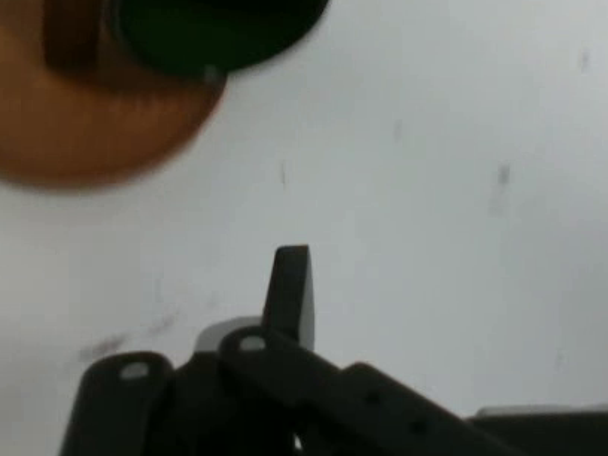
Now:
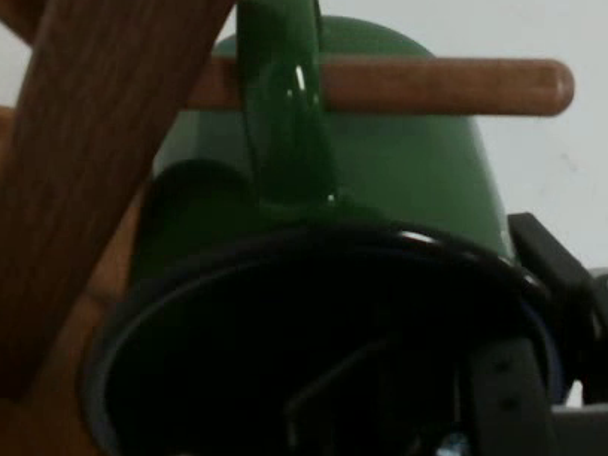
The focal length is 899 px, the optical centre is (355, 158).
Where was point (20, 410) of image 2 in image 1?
[96, 72]
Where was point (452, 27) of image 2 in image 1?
out of view
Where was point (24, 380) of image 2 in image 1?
[92, 52]
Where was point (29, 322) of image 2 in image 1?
[85, 10]
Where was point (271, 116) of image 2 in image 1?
out of view
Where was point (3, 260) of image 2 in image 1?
out of view
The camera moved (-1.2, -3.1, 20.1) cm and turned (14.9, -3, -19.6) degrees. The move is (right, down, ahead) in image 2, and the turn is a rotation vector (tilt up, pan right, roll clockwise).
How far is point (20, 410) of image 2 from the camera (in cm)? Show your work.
In image 1: (96, 72)
Lens distortion: small
Without the rotation = (96, 72) rotated by (-14.9, 3, 19.6) degrees = (150, 229)
Shift in y = 229 − 410 = -181 px
Pixels from centre = 229 − 158 = 71 px
Depth = (focal length × move down − pixels from centre × move ahead) ÷ shift = (899 × (-3.1) − 71 × 20.1) ÷ (-181) = (-2786.9 − 1427.1) ÷ (-181) = -4214 ÷ (-181) = 23.3 cm
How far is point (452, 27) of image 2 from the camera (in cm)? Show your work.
In image 1: out of view, so can't triangulate
Depth by eye ≈ 41.3 cm
